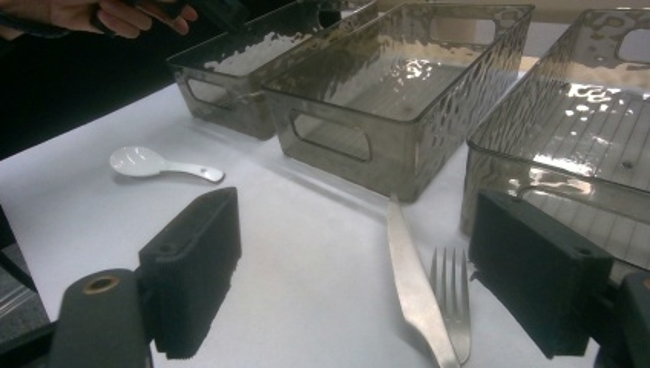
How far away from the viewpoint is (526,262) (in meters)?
0.076

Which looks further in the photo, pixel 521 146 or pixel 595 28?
pixel 595 28

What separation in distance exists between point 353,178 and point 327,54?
0.149 metres

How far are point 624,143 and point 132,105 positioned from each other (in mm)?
603

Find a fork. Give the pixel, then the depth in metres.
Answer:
[451, 299], 0.201 metres

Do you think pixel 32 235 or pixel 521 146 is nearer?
pixel 521 146

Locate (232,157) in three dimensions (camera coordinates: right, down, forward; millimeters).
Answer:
(-100, -29, 361)

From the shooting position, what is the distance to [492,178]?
0.189 m

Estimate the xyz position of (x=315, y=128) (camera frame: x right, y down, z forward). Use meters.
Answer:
(-0.010, -0.058, 0.346)

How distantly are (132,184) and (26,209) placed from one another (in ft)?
0.364

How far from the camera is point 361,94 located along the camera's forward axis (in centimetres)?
41.6

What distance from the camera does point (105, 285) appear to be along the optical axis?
0.199ft

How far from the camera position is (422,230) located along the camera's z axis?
0.245 meters

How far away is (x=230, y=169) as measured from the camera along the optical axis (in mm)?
343

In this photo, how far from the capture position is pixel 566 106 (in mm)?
329

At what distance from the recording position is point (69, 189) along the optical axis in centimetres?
36.0

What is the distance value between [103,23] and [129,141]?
138mm

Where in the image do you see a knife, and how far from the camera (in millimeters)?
(410,276), 203 millimeters

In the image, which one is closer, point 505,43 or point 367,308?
point 367,308
